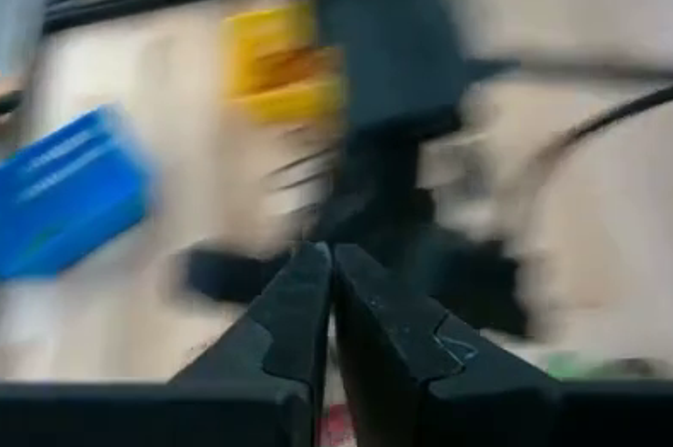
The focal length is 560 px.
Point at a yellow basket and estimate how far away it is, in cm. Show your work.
Pixel: (269, 34)
Opposite edges: (273, 8), (287, 122)
Size in pixels = sqrt((287 - 273)^2 + (122 - 8)^2) = 115 px
Actual size: about 12.2 cm
Distance from the camera = focal length * actual size / size in pixels = 560 * 12.2 / 115 = 59.4 cm
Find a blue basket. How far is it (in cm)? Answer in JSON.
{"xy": [64, 197], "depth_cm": 55.5}
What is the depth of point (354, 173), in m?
0.26
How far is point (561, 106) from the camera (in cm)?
51.1
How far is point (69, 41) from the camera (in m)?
0.68
